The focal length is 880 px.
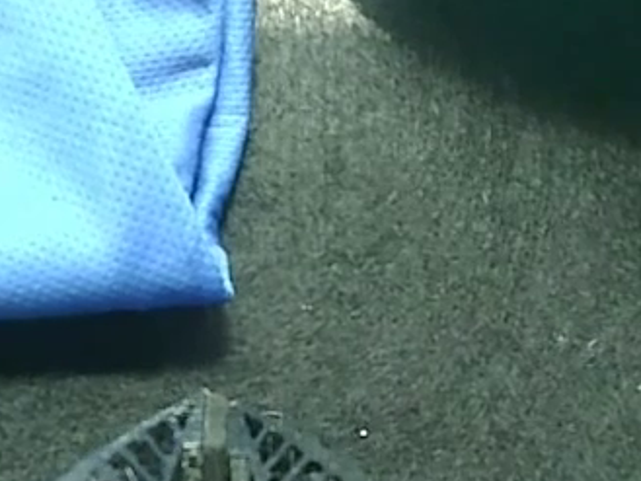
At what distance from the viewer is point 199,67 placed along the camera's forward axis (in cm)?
15.3

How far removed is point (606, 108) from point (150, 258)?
89 millimetres

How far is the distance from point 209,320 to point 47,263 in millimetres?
28

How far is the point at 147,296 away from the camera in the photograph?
0.453ft

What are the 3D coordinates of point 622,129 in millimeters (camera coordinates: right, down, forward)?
(55, -20, 166)

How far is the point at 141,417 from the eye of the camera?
14.0cm

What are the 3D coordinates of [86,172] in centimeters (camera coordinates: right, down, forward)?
(-3.7, -1.1, 13.9)

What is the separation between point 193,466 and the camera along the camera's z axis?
0.116 metres

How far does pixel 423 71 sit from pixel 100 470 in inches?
3.64

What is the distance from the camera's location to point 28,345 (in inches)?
5.48

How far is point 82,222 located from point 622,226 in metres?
0.095

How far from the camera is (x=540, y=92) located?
16.5 centimetres

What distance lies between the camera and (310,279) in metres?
0.149

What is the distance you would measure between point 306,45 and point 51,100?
0.046 meters

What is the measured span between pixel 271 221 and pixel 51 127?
0.039 m

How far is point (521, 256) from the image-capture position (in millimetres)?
157

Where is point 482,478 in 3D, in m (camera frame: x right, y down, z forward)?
(0.027, 0.040, 0.147)

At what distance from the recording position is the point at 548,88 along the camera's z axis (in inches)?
6.51
